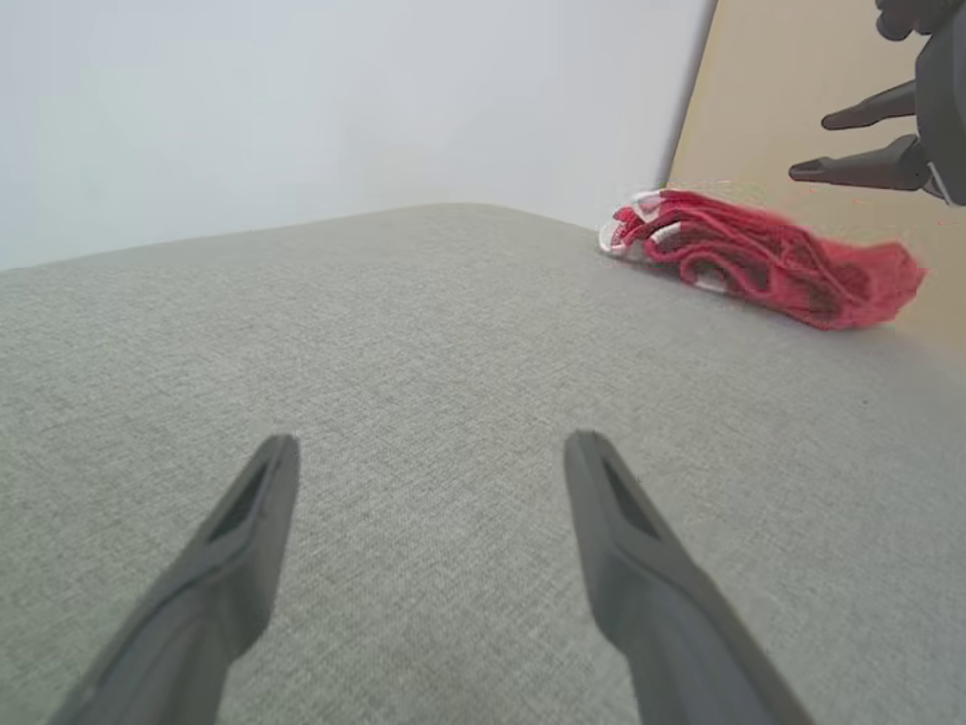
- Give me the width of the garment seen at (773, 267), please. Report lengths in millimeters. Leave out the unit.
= 55
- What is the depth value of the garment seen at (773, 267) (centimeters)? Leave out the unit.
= 37.3
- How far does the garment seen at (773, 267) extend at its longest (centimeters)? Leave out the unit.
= 18.8
